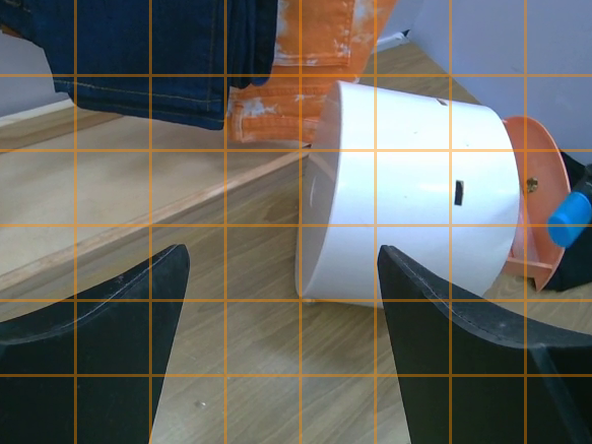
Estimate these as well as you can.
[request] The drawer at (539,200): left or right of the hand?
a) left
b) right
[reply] b
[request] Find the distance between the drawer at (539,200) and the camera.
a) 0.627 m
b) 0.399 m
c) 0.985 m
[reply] b
